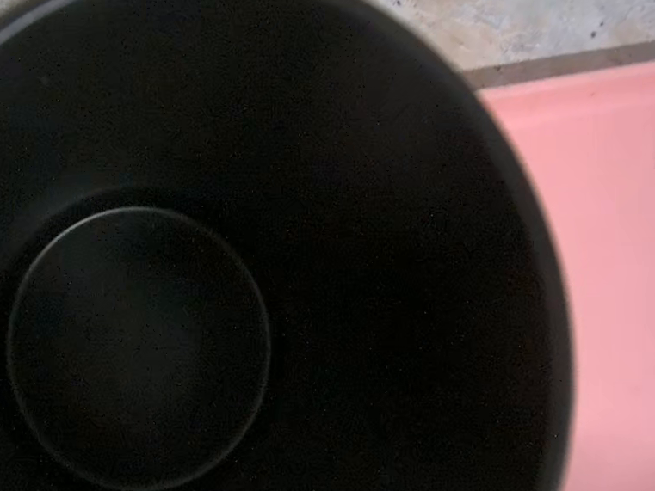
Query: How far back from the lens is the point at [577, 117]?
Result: In this image, the depth of the point at [577, 117] is roughly 21.7 cm.
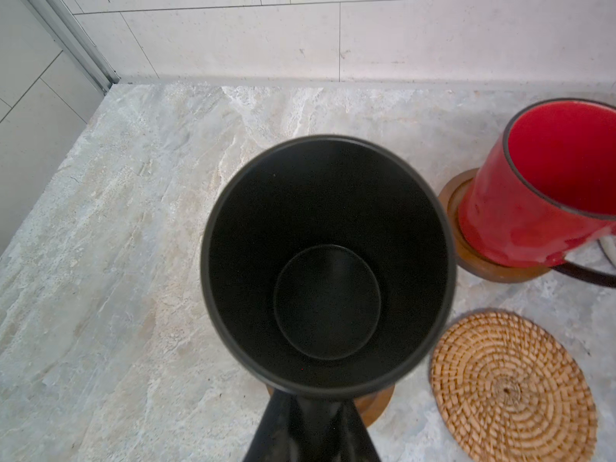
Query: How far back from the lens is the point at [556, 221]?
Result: In this image, the depth of the point at [556, 221] is roughly 15.7 cm.
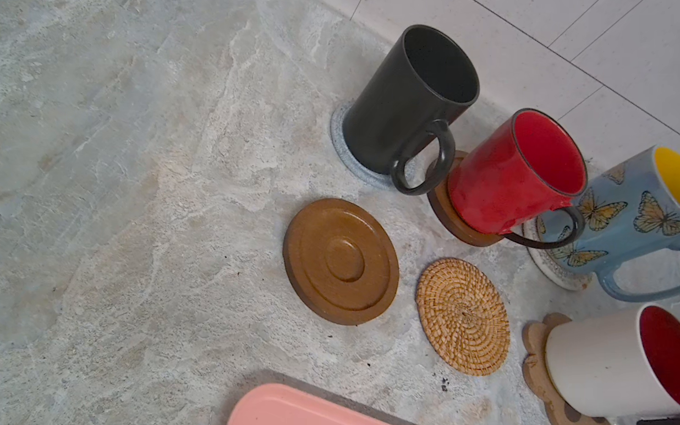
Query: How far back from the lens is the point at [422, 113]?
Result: In this image, the depth of the point at [422, 113] is roughly 34.2 cm.
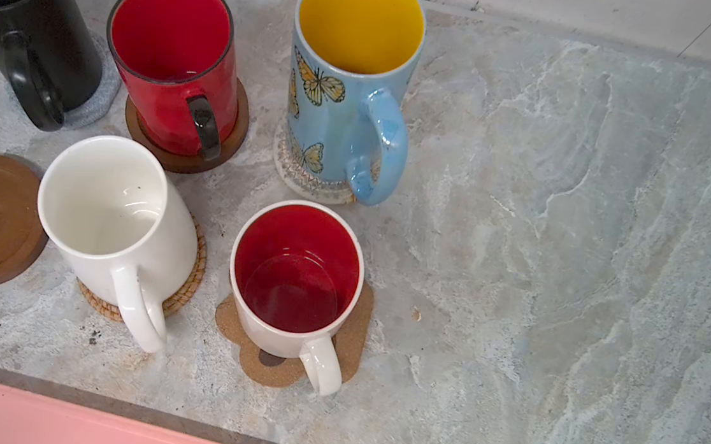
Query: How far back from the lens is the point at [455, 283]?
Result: In this image, the depth of the point at [455, 283] is roughly 38.0 cm.
